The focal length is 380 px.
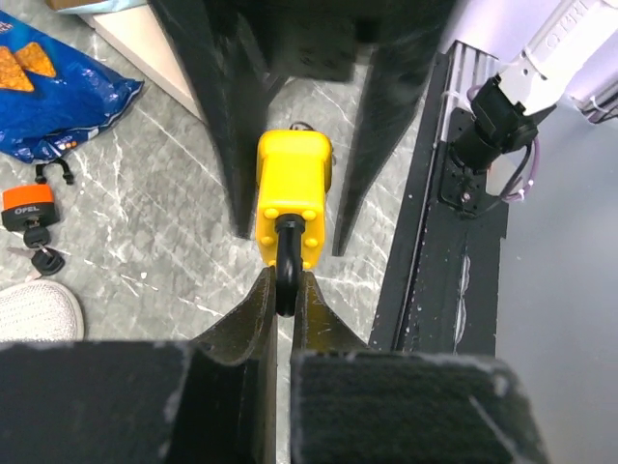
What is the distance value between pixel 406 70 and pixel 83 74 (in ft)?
1.558

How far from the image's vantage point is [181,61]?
4.75 inches

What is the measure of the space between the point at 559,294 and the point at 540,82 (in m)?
0.285

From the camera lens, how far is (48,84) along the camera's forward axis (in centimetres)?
42.6

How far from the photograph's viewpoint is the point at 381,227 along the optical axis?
0.497 meters

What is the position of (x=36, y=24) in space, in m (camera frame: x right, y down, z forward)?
(-0.360, -0.278, 0.497)

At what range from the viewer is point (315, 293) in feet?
0.383

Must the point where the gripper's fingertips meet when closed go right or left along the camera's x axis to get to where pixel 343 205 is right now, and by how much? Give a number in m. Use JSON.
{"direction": "right", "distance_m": 0.020}

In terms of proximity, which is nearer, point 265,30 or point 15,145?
point 265,30

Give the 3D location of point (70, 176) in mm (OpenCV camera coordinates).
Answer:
(-265, -65, 417)

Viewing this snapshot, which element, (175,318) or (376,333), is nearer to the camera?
(175,318)

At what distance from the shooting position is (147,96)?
49.4cm

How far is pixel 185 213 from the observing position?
17.21 inches

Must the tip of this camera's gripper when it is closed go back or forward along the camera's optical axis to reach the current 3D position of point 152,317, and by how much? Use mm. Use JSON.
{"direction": "forward", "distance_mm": 231}

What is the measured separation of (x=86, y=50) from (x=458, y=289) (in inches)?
22.86

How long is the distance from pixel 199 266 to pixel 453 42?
65.4 centimetres

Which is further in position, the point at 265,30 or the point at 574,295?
the point at 574,295

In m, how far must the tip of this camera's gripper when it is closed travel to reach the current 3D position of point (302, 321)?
0.056

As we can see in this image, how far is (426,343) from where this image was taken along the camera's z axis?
0.439 metres

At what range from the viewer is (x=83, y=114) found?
43.1 cm

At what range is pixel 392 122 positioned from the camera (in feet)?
0.399

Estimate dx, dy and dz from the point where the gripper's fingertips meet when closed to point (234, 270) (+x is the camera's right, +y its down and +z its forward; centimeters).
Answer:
(-7.6, 2.2, 27.3)

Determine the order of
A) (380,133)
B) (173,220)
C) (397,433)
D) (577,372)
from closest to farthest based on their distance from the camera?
1. (397,433)
2. (380,133)
3. (173,220)
4. (577,372)

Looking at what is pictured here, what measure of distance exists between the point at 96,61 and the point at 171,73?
9.3cm

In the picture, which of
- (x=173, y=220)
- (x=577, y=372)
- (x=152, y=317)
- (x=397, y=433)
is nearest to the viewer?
(x=397, y=433)

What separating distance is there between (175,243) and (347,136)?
0.286m

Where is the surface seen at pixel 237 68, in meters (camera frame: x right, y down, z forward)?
(-0.023, -0.055, 0.124)
